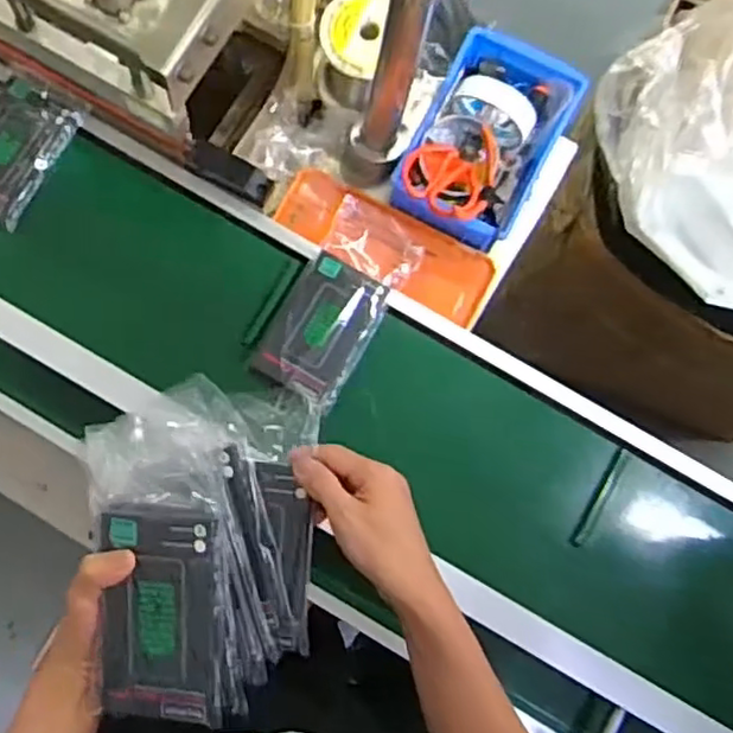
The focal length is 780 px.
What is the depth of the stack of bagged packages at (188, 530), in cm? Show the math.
Opposite edges: (204, 376), (188, 723)
True size ≈ 23.5 cm
Apparent size = sqrt((204 - 188)^2 + (723 - 376)^2) = 347 px
Distance = focal length * true size / apparent size = 780 * 23.5 / 347 = 52.8 cm
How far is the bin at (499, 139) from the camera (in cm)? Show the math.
Opposite edges: (537, 48), (437, 229)
True size ≈ 22.0 cm
Apparent size = sqrt((537 - 437)^2 + (229 - 48)^2) = 207 px
Distance = focal length * true size / apparent size = 780 * 22.0 / 207 = 82.9 cm
